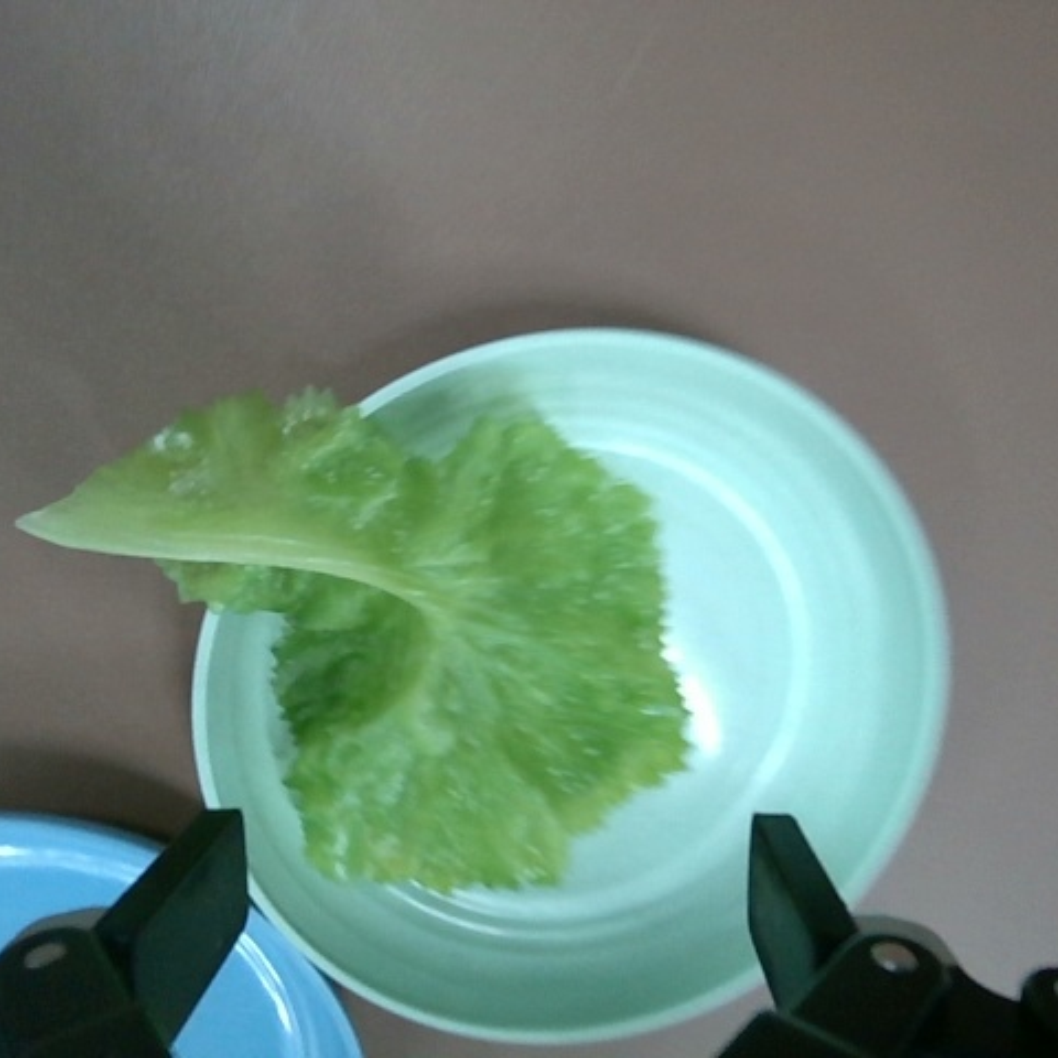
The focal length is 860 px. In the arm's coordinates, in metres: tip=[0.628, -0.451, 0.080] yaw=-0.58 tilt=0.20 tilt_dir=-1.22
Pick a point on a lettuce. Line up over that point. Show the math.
Lettuce: at (479, 695)
Going straight down, the gripper lands at: (474, 731)
Offset right in the picture ≈ 0.002 m
Offset up in the picture ≈ 0.010 m
Picture right, in the arm's axes = (cos(yaw), sin(yaw)) = (cos(-0.58), sin(-0.58)) = (0.836, -0.548)
Picture up, in the arm's axes = (-sin(yaw), cos(yaw)) = (0.548, 0.836)
Move = offset right × picture right + offset up × picture up = 0.002 × (0.836, -0.548) + 0.010 × (0.548, 0.836) = (0.007, 0.007) m
Goal = tip + move = (0.628, -0.451) + (0.007, 0.007) = (0.635, -0.444) m
Distance to move = √(0.007² + 0.007²) = 0.010 m
Lined up to begin with (within 0.02 m)? 0.010 < 0.02, so yes
